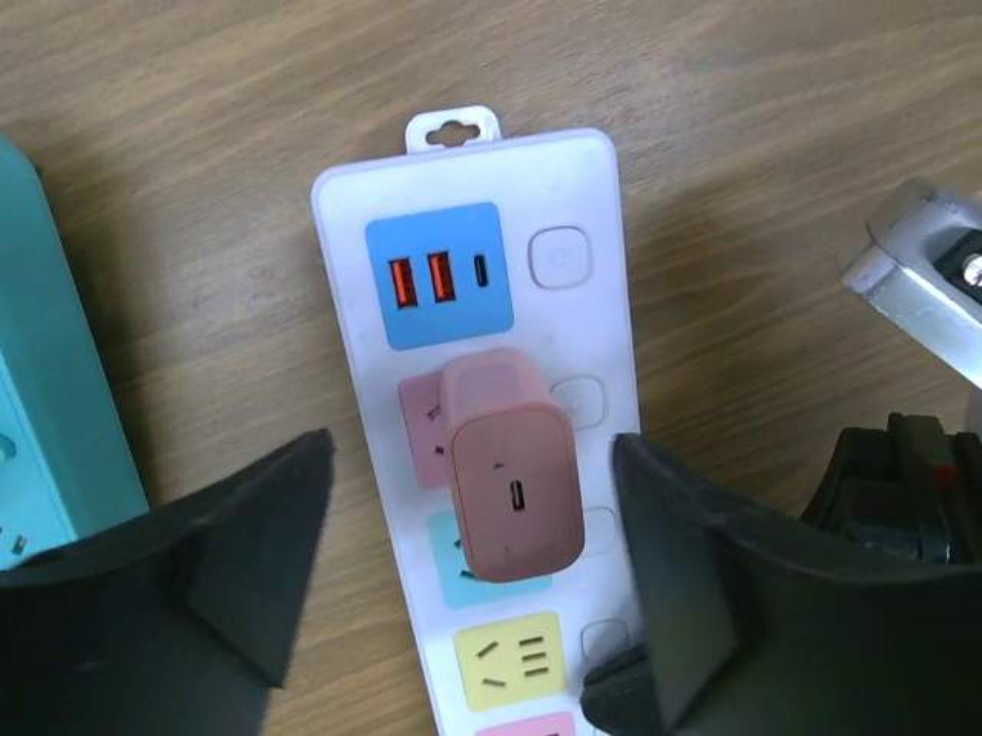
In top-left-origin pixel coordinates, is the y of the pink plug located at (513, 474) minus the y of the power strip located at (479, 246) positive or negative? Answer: positive
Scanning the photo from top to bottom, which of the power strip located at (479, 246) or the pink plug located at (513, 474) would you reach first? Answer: the power strip
